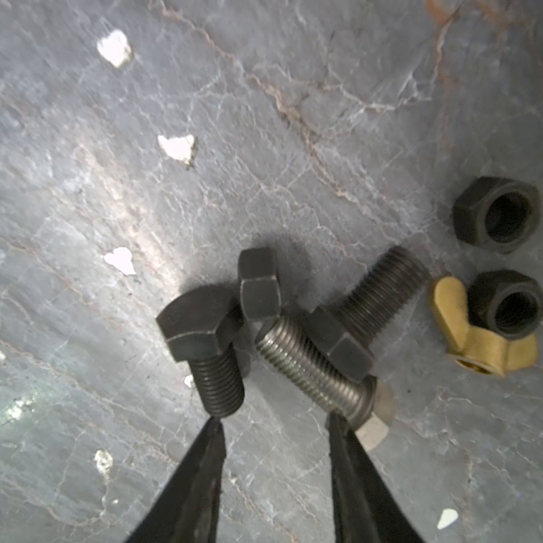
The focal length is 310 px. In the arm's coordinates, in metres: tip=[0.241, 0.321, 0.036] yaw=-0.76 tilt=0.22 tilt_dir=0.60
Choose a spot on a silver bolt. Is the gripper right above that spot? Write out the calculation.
Silver bolt: pixel (316, 372)
Where the gripper would land: (277, 385)
Offset right in the picture ≈ 0.012 m
Offset up in the picture ≈ 0.015 m
Picture right, in the arm's axes = (cos(yaw), sin(yaw)) = (cos(-0.76), sin(-0.76)) = (0.725, -0.689)
Picture up, in the arm's axes = (-sin(yaw), cos(yaw)) = (0.689, 0.725)
Move = offset right · picture right + offset up · picture up = 0.012 · (0.725, -0.689) + 0.015 · (0.689, 0.725) = (0.019, 0.003) m
New position = tip + move = (0.241, 0.321) + (0.019, 0.003) = (0.260, 0.324) m
Length of the move = √(0.019² + 0.003²) = 0.019 m
Lined up (within 0.02 m)? 0.019 < 0.02, so yes
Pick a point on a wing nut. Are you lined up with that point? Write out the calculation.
Wing nut: pixel (481, 348)
Where the gripper would land: (277, 385)
Offset right in the picture ≈ 0.067 m
Offset up in the picture ≈ 0.022 m
Picture right, in the arm's axes = (cos(yaw), sin(yaw)) = (cos(-0.76), sin(-0.76)) = (0.725, -0.689)
Picture up, in the arm's axes = (-sin(yaw), cos(yaw)) = (0.689, 0.725)
Move = offset right · picture right + offset up · picture up = 0.067 · (0.725, -0.689) + 0.022 · (0.689, 0.725) = (0.064, -0.030) m
New position = tip + move = (0.241, 0.321) + (0.064, -0.030) = (0.305, 0.291) m
Length of the move = √(0.064² + (-0.030)²) = 0.071 m
Lined up (within 0.02 m)? 0.071 ≥ 0.02, so no
